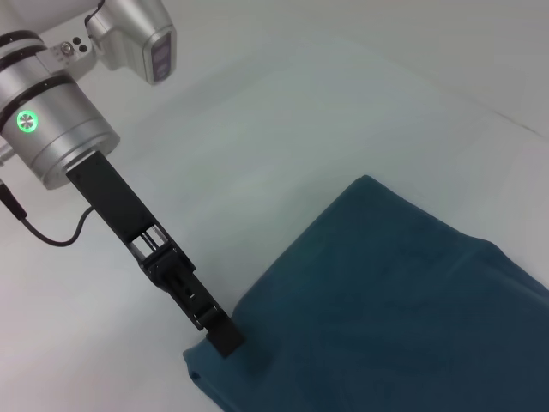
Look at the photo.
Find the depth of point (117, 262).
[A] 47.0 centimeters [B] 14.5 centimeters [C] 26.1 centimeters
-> [A]
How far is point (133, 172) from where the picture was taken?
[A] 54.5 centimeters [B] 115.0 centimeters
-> [A]
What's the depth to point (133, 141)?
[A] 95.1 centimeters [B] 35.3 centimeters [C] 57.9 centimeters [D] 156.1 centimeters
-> [C]
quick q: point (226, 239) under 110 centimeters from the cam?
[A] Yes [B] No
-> [A]
